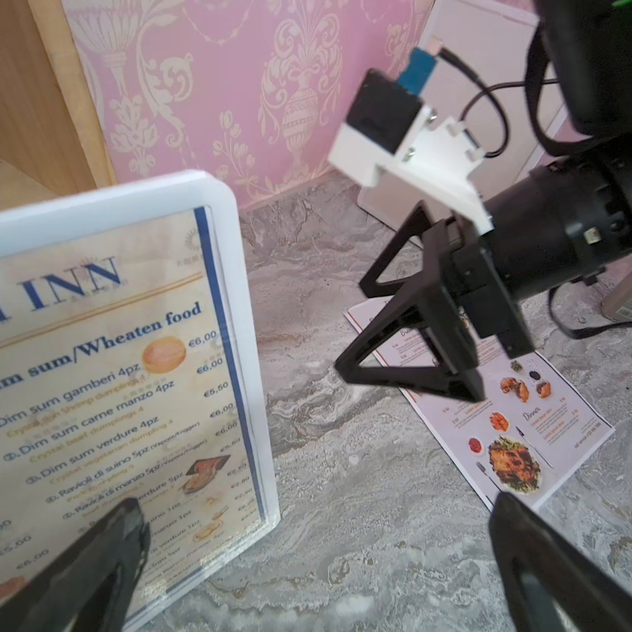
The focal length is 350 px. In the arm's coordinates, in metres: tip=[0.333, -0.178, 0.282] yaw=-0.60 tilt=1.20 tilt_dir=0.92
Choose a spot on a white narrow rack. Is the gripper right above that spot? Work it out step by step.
White narrow rack: pixel (235, 274)
Spot straight below the gripper: (279, 602)
Error right in the picture ≈ -0.037 m
Error up in the picture ≈ 0.091 m
Picture right, in the arm's axes = (cos(yaw), sin(yaw)) = (cos(-0.60), sin(-0.60)) = (0.825, -0.565)
Picture up, in the arm's axes = (-sin(yaw), cos(yaw)) = (0.565, 0.825)
Move = error right · picture right + error up · picture up = -0.037 · (0.825, -0.565) + 0.091 · (0.565, 0.825) = (0.021, 0.096) m
New position = tip + move = (0.333, -0.178) + (0.021, 0.096) = (0.354, -0.082) m
Length of the move = √(0.021² + 0.096²) = 0.098 m
Lined up (within 0.02 m)? 0.098 ≥ 0.02, so no
